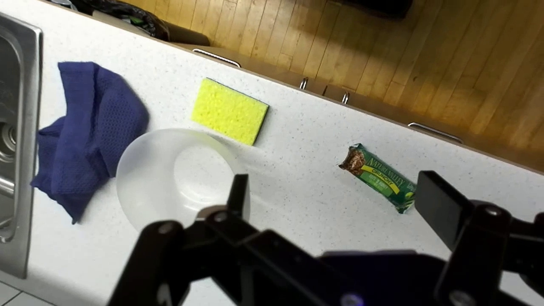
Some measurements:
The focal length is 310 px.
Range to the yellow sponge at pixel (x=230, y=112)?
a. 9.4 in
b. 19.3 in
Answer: b.
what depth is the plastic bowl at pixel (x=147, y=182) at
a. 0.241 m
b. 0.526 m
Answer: b.
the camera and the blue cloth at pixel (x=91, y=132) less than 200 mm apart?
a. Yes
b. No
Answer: b.
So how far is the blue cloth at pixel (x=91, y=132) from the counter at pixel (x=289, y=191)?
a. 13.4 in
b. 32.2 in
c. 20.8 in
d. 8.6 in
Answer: a.
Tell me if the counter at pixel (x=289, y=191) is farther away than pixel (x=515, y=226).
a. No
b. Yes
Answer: b.
